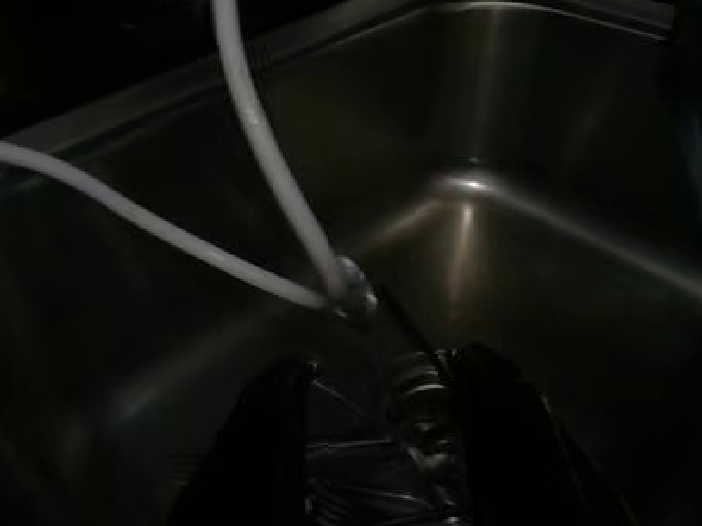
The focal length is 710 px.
camera depth of the spot at [513, 33] ... 57.7 centimeters
the spot at [483, 140] depth from viewpoint ... 62.5 centimeters
camera proximity the spot at [221, 331] vs the spot at [35, 131] ... The spot at [35, 131]
3D distance between the spot at [483, 140] and the spot at [513, 33] ... 9.6 centimeters
the spot at [551, 254] camera depth ... 61.4 centimeters
the spot at [440, 304] depth (from camera) ... 58.4 centimeters
